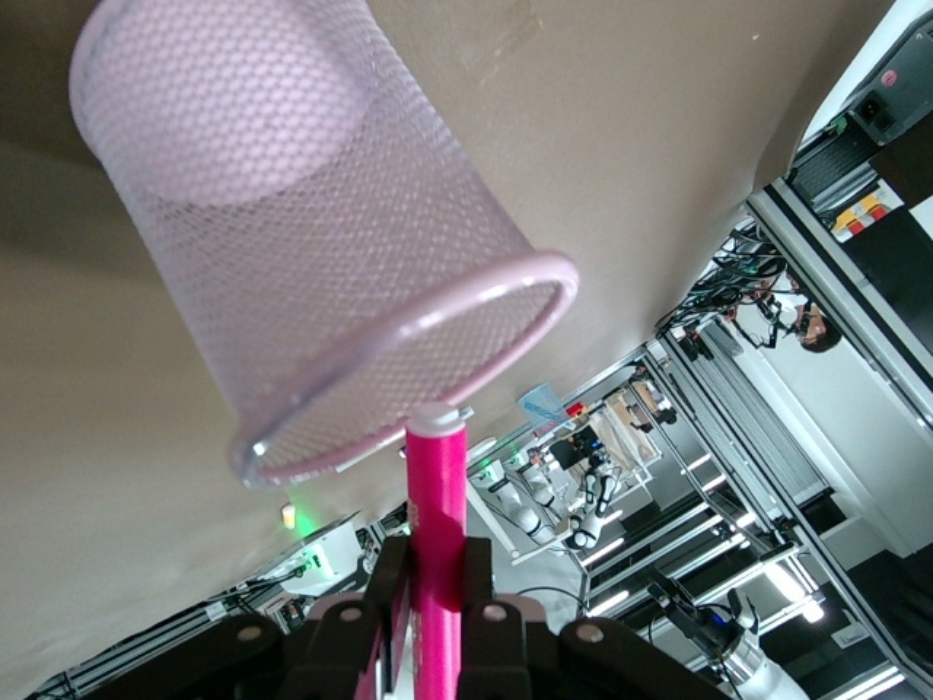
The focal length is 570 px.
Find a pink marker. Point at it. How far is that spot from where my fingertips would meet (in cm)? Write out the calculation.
Where the fingertips would meet: at (435, 570), depth: about 16.4 cm
Pink marker: at (435, 430), depth: about 13.4 cm
Ahead = object depth - fingertip depth = 13.4 - 16.4 = -3.0 cm
Right of the fingertips: about 0.2 cm
Down from the fingertips: about -4.5 cm
Distance = sqrt(ahead^2 + right^2 + down^2) = sqrt((-3.0)^2 + 0.2^2 + (-4.5)^2) = 5.4 cm
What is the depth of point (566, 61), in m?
0.23
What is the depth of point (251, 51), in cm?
11.2
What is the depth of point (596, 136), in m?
0.30
